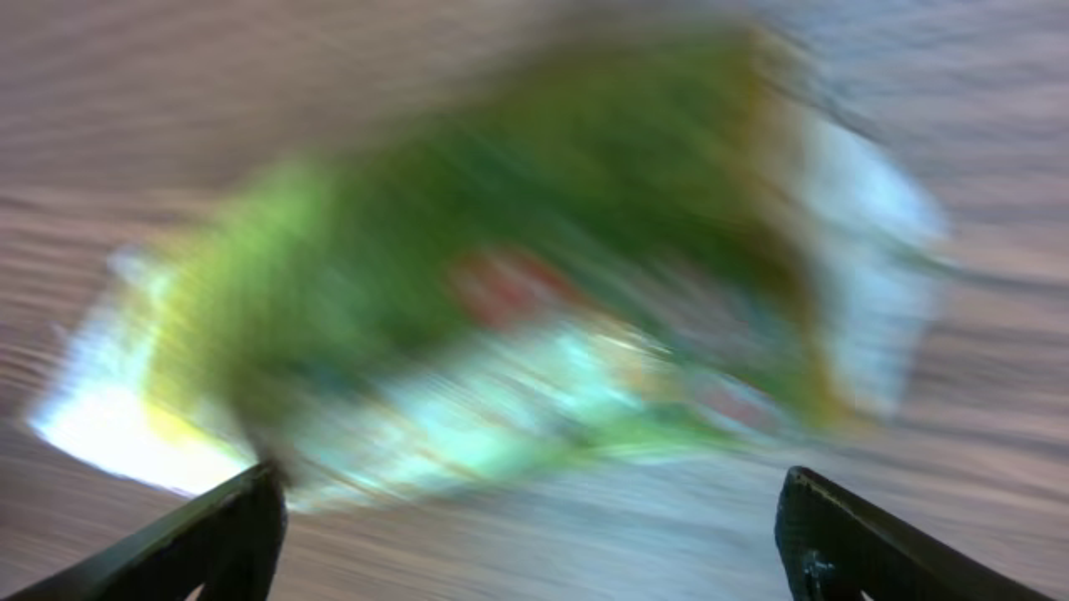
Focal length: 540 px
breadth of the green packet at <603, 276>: 8.8 centimeters.
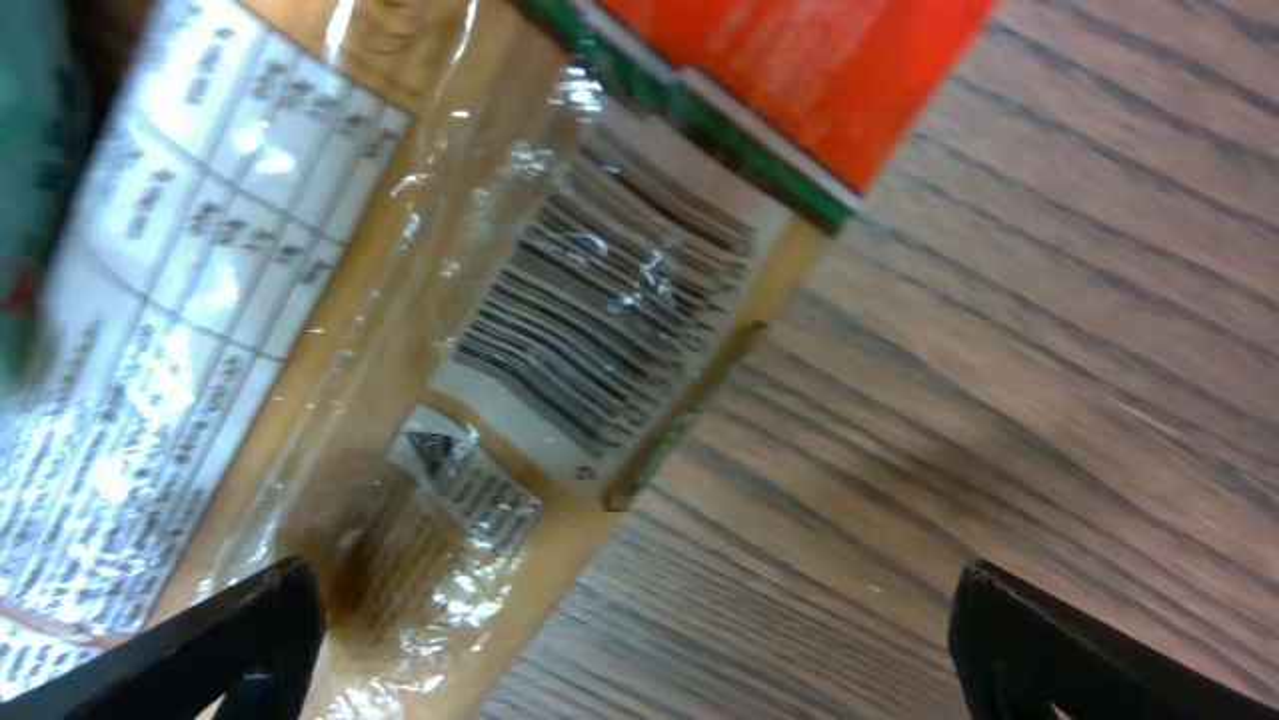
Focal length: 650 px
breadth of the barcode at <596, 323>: 3.3 centimeters.
